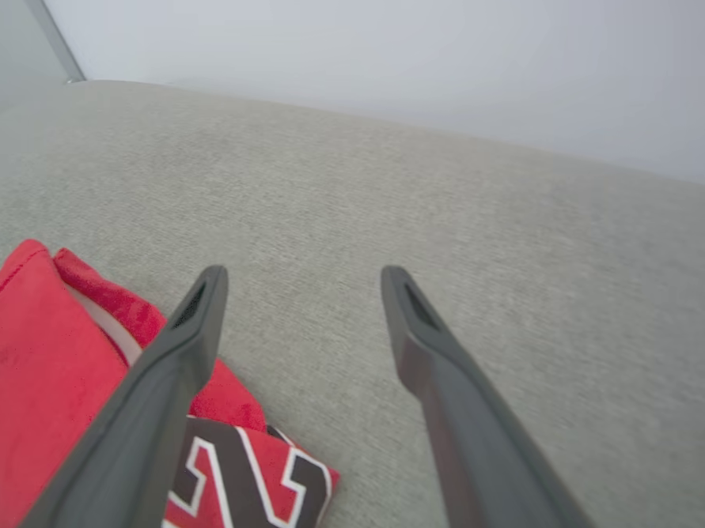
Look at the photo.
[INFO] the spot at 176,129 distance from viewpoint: 38.4 cm
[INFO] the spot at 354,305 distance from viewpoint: 23.0 cm
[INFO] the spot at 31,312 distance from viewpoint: 16.6 cm
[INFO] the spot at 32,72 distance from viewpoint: 74.5 cm
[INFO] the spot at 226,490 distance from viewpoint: 14.1 cm
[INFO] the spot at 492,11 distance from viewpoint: 43.4 cm
